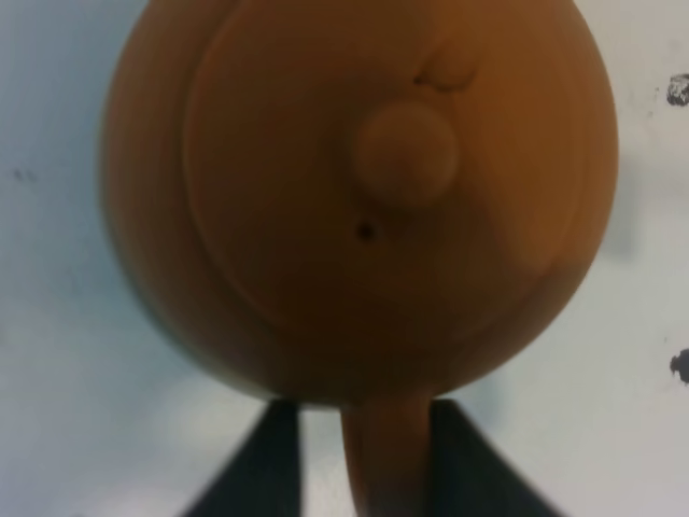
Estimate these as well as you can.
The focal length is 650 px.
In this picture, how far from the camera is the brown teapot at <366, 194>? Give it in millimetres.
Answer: 89 millimetres
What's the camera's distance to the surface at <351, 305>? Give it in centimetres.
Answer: 9.3 centimetres
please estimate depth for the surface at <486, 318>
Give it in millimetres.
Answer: 97 millimetres
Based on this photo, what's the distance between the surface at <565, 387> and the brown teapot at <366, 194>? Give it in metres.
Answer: 0.104 metres
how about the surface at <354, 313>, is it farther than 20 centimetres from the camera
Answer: no
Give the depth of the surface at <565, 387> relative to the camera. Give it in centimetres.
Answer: 16.7 centimetres
